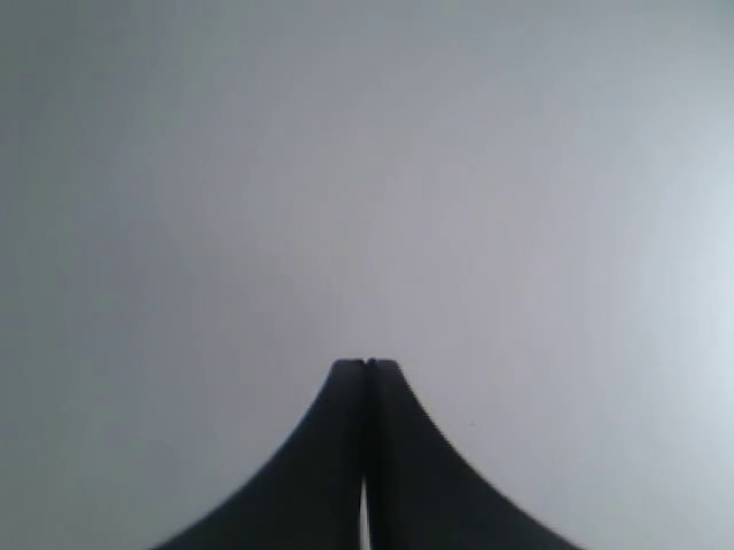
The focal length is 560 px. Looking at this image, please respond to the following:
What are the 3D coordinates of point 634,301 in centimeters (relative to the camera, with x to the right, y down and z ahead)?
(17.9, 3.5, 37.7)

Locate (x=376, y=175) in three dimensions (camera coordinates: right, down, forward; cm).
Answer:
(0.8, -5.0, 38.0)

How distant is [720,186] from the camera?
1.311 feet

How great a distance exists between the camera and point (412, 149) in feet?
1.264

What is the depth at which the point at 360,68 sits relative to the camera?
1.298 ft

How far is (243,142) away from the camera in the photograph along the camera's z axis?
14.95 inches

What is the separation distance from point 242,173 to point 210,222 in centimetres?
3.9

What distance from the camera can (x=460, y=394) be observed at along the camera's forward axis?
0.355 m

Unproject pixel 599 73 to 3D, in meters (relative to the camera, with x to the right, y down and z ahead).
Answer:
(0.167, -0.126, 0.406)

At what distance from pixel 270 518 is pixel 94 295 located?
1.073 feet

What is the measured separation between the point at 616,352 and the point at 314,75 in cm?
27.4

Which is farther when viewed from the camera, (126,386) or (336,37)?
(336,37)

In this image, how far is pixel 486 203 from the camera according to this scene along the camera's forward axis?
380 mm

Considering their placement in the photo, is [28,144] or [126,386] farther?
[28,144]

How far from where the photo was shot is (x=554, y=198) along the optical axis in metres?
0.385

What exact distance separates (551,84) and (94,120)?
0.312m

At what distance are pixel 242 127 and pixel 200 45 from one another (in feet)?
0.217

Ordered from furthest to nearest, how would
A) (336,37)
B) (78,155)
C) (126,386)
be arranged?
(336,37) > (78,155) > (126,386)

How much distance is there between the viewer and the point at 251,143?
0.380 m

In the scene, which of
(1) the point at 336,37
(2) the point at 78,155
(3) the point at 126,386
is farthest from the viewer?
(1) the point at 336,37

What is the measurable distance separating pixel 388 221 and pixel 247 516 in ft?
1.031

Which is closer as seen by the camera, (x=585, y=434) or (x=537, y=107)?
(x=585, y=434)

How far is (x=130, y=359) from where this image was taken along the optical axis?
1.130 ft
